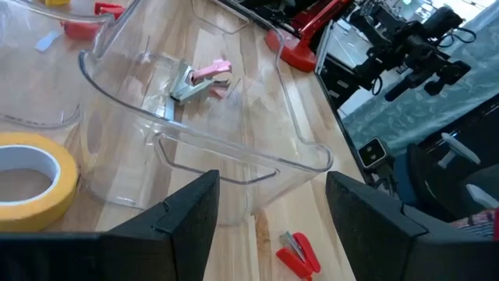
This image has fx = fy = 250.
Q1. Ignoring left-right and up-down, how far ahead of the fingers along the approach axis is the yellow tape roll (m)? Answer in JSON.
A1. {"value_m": 0.061}

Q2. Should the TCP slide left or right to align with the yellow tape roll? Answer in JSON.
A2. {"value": "left"}

